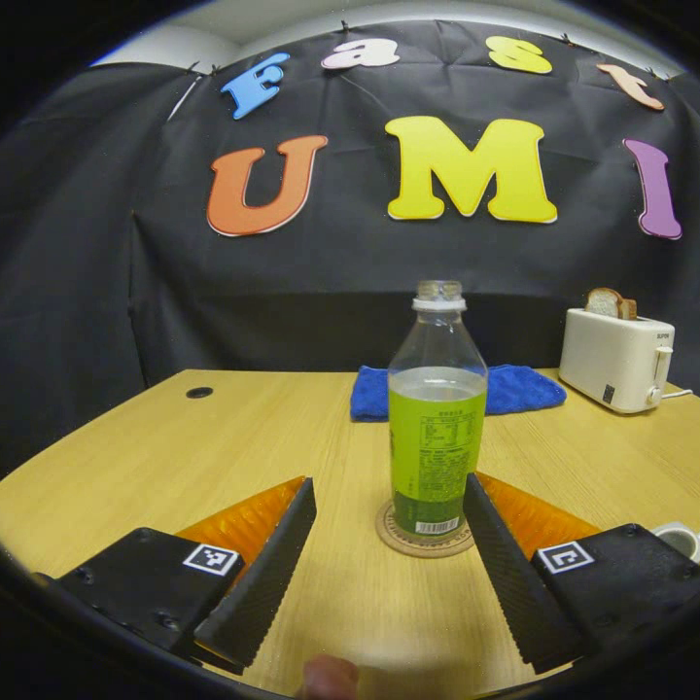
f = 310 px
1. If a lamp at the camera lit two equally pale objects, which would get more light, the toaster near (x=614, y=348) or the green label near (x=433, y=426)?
the green label
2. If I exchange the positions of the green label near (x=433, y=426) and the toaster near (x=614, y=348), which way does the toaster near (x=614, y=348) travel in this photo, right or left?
left
